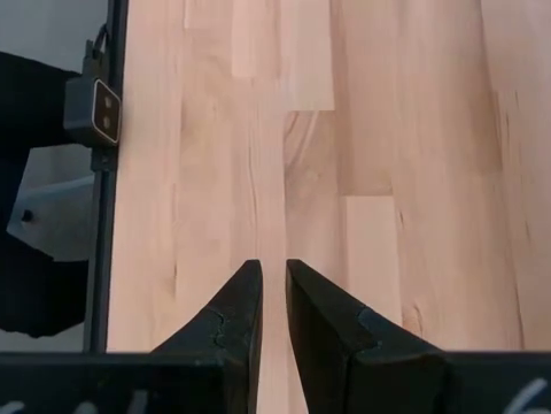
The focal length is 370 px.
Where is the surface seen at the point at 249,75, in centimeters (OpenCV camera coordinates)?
(-2.5, -12.3, 34.8)

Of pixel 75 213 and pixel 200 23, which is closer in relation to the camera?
pixel 200 23

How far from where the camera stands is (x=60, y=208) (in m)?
1.060

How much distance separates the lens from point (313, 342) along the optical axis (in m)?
0.081

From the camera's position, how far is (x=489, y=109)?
0.346 metres

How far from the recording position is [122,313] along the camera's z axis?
0.300 metres

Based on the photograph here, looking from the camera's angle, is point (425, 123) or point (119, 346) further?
point (425, 123)

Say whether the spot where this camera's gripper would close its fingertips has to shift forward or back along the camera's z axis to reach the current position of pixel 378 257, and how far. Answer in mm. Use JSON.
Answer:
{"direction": "forward", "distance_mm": 208}

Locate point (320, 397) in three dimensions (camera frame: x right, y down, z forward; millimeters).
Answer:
(9, 40, 79)

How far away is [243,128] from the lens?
1.106 ft

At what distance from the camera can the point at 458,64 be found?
0.354 meters

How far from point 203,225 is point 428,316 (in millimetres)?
199

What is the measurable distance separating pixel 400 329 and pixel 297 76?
1.038ft

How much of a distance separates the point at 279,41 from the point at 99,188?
216mm

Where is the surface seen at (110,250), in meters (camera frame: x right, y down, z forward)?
(-0.143, 0.037, 0.311)

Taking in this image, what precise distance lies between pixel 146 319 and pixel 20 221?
1.000m

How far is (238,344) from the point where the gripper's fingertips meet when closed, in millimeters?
51

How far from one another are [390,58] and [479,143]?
0.109 m

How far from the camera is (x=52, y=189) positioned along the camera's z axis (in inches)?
40.88

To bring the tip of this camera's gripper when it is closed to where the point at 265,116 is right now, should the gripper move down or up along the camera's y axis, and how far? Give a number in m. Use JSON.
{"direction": "up", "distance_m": 0.101}

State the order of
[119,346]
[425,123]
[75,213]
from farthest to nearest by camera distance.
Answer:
[75,213] > [425,123] > [119,346]

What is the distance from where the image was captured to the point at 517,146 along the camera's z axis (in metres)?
0.340

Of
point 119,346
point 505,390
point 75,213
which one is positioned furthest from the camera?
point 75,213

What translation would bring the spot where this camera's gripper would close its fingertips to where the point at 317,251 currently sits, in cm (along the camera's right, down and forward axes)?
(3.4, 1.8, 20.8)

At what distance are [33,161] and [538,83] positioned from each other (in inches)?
48.79

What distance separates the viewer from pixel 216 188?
325mm
